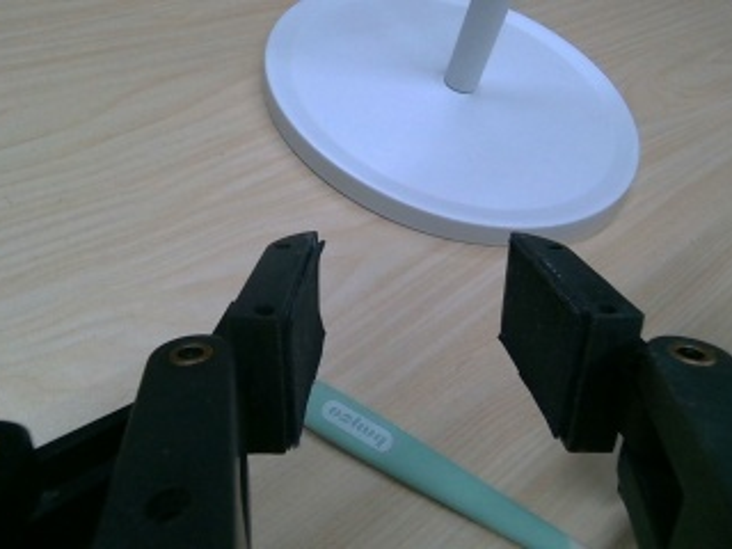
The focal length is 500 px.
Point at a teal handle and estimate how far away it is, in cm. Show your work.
Location: (346, 424)
Opposite edges: (428, 495), (450, 460)
Apparent size = √((450 − 428)² + (495 − 460)²) = 41 px
Physical size ≈ 1.3 cm
Distance = focal length × physical size / apparent size = 500 × 1.3 / 41 = 15.9 cm
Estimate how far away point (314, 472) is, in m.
0.154
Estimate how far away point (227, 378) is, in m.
0.069
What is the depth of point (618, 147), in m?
0.269
